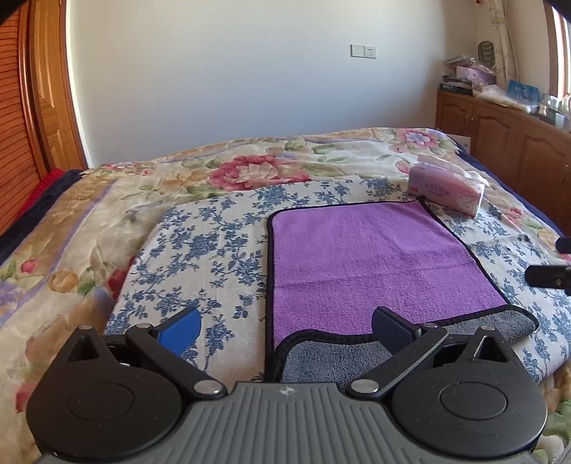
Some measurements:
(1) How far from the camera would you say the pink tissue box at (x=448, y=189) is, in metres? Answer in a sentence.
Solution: The pink tissue box at (x=448, y=189) lies at roughly 0.437 m from the camera.
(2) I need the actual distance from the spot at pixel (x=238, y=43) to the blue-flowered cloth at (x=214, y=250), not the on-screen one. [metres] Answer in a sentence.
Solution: The real-world distance between the spot at pixel (x=238, y=43) and the blue-flowered cloth at (x=214, y=250) is approximately 1.508 m.
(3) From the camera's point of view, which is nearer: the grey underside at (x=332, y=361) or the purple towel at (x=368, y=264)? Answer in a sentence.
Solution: Between the grey underside at (x=332, y=361) and the purple towel at (x=368, y=264), the one closer to the camera is the grey underside.
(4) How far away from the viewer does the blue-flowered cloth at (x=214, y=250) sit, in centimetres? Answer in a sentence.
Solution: The z-distance from the camera to the blue-flowered cloth at (x=214, y=250) is 38.2 cm.
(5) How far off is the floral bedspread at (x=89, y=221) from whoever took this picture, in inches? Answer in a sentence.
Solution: From where the picture was taken, the floral bedspread at (x=89, y=221) is about 19.5 in away.
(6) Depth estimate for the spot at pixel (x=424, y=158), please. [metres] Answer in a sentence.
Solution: Measured from the camera, the spot at pixel (x=424, y=158) is 0.451 m away.
